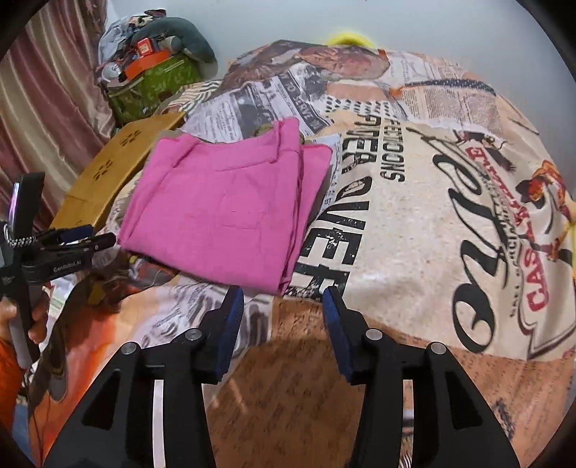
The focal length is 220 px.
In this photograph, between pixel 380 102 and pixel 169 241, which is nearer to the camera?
pixel 169 241

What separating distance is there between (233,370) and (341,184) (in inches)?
7.18

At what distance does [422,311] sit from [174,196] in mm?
252

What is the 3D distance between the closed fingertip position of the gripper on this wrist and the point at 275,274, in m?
0.018

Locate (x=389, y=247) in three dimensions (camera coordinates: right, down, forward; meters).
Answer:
(0.073, 0.006, 0.138)

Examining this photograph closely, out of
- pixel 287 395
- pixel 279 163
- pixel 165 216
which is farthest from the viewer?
pixel 165 216

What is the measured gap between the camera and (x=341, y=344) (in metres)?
0.080

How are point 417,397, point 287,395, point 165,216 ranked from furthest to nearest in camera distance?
point 165,216, point 287,395, point 417,397

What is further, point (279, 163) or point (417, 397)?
point (279, 163)

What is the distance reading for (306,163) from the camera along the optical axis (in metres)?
0.184

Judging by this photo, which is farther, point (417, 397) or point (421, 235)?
point (421, 235)

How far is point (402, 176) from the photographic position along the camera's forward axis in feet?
0.552

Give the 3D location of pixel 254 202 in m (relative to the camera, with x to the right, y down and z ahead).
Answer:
(-0.022, -0.030, 0.176)

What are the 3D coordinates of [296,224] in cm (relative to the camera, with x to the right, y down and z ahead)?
(1.0, -1.0, 15.6)

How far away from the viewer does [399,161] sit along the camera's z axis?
184mm

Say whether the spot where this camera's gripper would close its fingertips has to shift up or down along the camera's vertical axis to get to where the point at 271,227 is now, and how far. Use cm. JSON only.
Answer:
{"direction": "up", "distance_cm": 4.5}

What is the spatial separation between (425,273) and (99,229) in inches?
21.54

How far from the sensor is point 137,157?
0.432 meters

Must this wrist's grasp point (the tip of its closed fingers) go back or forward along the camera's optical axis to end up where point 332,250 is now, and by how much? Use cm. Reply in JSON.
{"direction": "forward", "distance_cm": 2.1}

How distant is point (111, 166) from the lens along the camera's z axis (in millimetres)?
448

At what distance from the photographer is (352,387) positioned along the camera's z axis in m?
0.119

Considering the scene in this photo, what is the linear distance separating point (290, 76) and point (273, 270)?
41.7 centimetres

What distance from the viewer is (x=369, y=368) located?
0.208 feet

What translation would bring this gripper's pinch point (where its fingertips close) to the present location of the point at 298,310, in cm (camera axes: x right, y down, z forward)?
(1.0, 1.1, 1.4)

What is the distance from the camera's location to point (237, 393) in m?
0.119

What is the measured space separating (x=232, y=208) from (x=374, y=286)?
0.126m

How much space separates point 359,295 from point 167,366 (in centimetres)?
11.2
